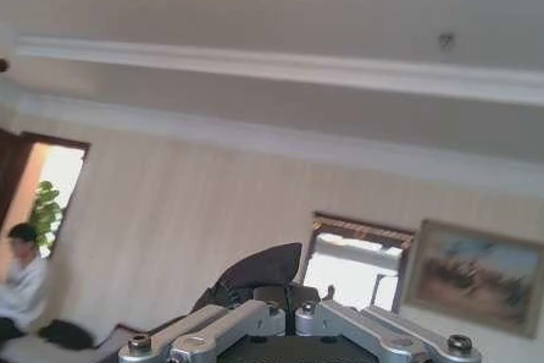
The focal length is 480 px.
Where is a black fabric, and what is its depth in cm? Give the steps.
Position in the image: (60, 333)
Endpoints: (45, 327), (93, 344)
Size in pixels = √((93 - 45)² + (344 - 327)²) = 51 px
Real size ≈ 41.7 cm
Distance = focal length · real size / size in pixels = 480 · 41.7 / 51 = 392.5 cm
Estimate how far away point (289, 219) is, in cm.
375.0
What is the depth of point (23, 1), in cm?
314.6
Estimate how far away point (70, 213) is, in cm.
451.5
